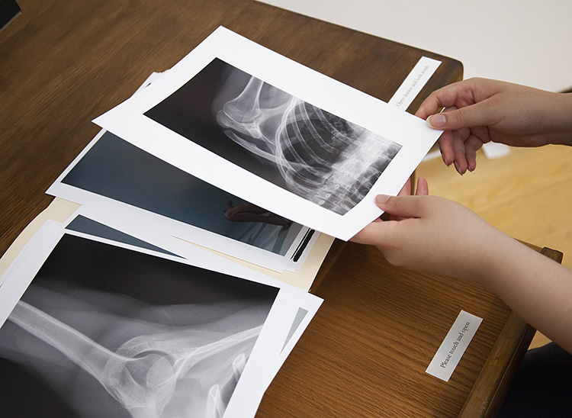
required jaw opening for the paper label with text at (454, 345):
2cm
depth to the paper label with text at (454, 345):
83cm
